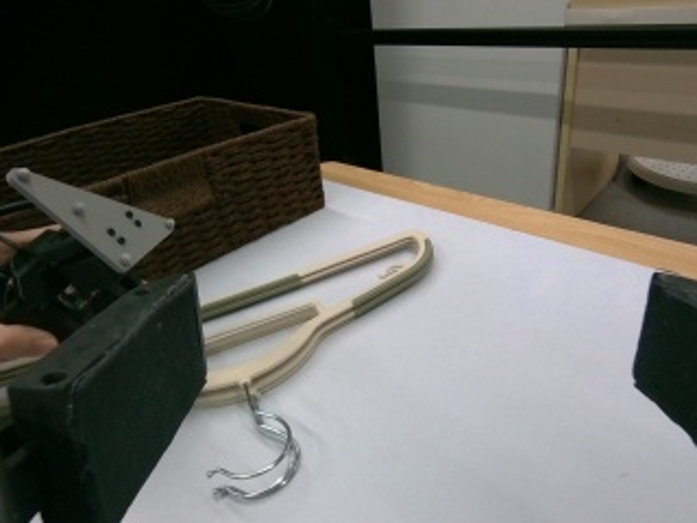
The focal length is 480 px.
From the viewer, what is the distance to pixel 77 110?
3.488ft

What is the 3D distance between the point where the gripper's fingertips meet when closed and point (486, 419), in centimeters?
22.5

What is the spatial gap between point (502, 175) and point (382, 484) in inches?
58.71

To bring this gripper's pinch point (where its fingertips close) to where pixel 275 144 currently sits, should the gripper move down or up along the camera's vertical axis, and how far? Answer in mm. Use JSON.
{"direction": "up", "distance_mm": 136}

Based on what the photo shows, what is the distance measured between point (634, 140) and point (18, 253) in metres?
1.478

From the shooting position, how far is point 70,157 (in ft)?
2.041

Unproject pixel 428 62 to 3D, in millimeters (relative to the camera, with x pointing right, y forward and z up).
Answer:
(270, 1578, 672)

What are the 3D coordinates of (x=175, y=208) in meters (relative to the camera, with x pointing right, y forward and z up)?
(-0.169, 0.475, 0.052)

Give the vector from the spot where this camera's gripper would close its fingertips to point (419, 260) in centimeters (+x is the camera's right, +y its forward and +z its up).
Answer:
(5.3, 33.7, 0.7)

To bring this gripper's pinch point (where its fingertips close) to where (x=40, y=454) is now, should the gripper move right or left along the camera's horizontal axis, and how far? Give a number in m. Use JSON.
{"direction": "left", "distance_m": 0.055}

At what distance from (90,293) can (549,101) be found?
4.701 feet

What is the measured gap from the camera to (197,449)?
316 millimetres

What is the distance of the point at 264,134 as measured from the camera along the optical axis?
0.517 meters

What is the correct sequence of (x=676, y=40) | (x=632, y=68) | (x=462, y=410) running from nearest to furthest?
(x=462, y=410) → (x=676, y=40) → (x=632, y=68)

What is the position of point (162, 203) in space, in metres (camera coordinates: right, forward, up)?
(-0.178, 0.464, 0.055)

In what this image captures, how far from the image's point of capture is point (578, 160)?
1.527 meters

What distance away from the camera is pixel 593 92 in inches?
52.10

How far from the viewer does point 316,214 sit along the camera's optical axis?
593mm

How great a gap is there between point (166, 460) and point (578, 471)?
25.3 centimetres

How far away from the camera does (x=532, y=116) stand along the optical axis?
4.755ft

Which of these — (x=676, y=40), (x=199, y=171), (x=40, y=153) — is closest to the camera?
(x=199, y=171)

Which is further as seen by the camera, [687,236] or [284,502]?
[687,236]

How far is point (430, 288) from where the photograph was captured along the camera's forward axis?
0.430 m

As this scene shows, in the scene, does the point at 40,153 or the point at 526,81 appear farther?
the point at 526,81

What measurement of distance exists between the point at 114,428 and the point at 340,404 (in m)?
0.273

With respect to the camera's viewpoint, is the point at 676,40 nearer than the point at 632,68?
Yes

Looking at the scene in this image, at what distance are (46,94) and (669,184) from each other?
6.156 ft
